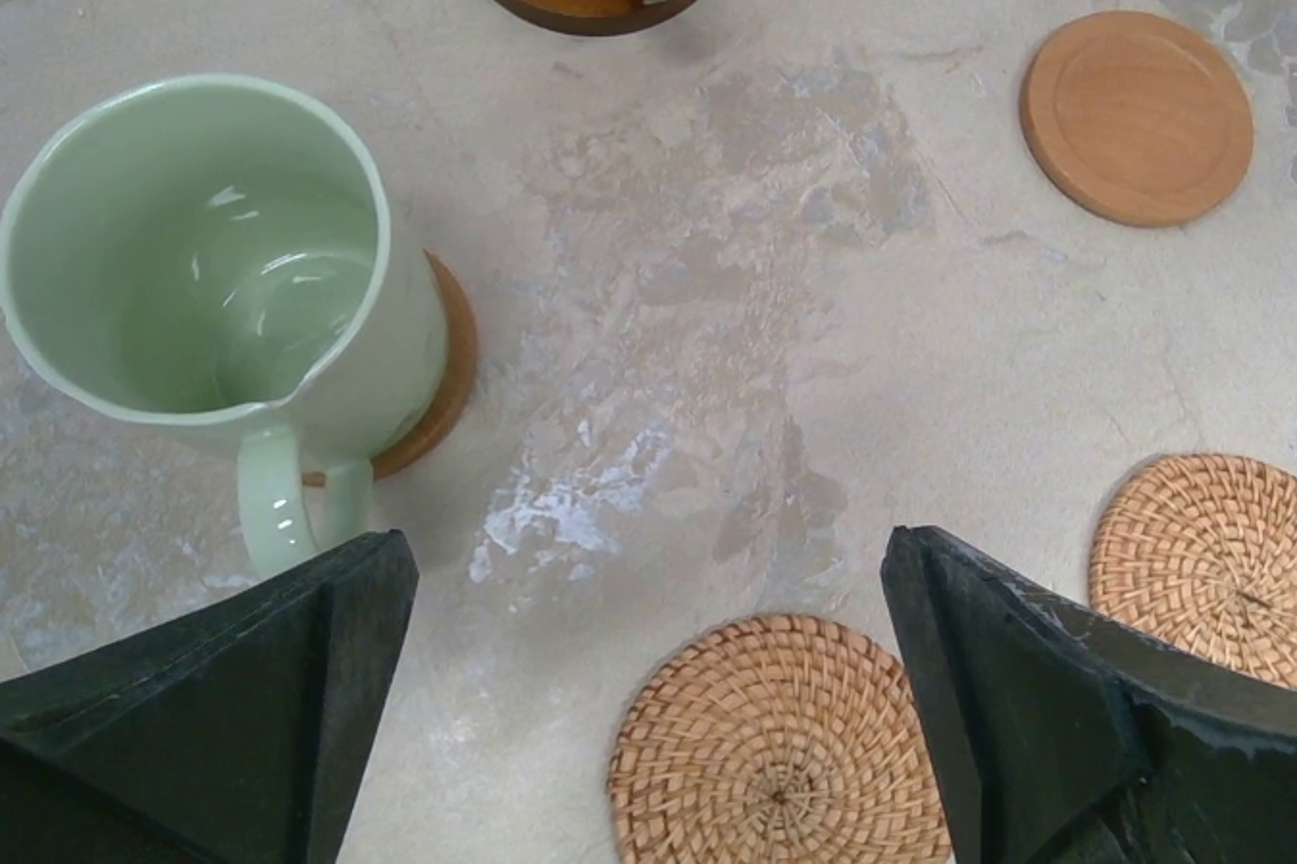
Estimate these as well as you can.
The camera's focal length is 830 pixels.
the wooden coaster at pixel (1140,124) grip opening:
9.0 cm
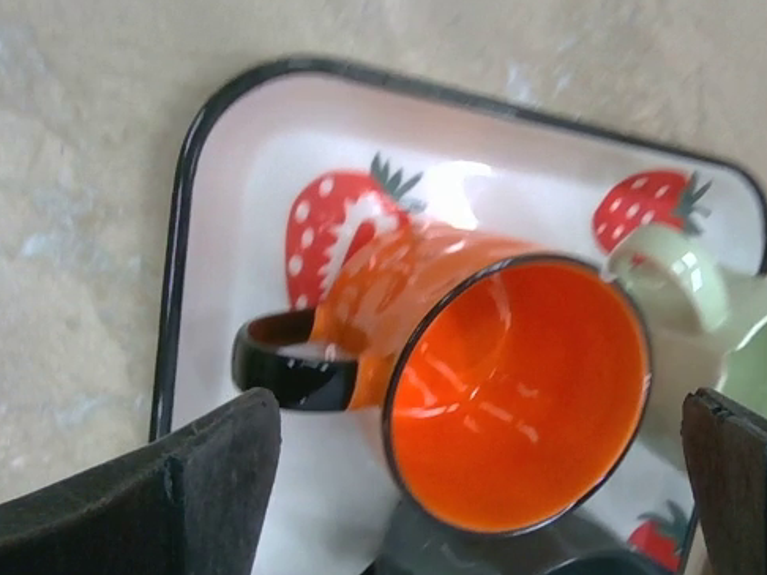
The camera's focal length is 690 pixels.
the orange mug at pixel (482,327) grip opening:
7.1 cm
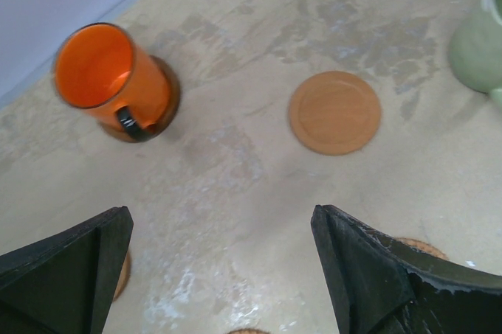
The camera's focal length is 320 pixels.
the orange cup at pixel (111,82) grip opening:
7.5 cm
